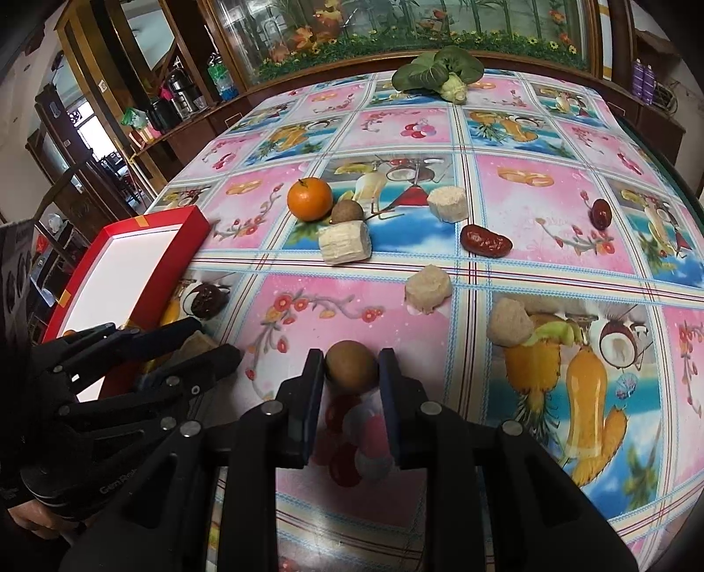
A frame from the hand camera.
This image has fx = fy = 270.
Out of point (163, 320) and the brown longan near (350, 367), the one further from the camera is point (163, 320).
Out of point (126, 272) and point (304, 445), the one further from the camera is point (126, 272).
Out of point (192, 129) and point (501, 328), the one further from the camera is point (192, 129).
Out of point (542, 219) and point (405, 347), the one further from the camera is point (542, 219).
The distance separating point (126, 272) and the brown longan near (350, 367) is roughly 29.4 centimeters.
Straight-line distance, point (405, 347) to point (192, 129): 164.5 centimeters.
